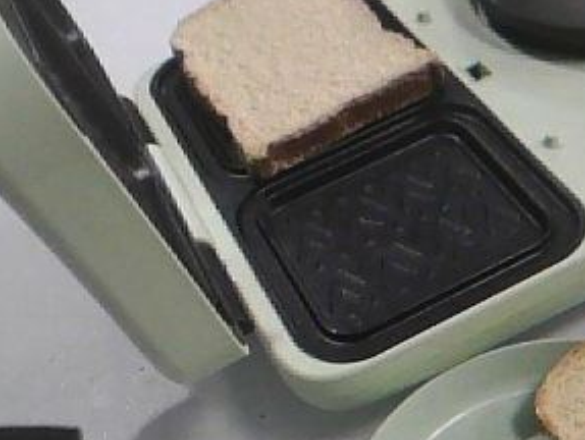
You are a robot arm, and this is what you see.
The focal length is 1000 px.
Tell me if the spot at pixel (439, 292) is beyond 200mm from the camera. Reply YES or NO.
YES.
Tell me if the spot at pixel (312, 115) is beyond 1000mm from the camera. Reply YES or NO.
NO.
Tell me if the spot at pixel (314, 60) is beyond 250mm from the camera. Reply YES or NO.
YES.
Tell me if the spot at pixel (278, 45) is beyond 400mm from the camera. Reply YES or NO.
YES.
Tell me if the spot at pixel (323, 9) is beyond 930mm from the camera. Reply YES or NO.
NO.
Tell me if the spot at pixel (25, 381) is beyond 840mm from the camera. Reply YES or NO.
NO.
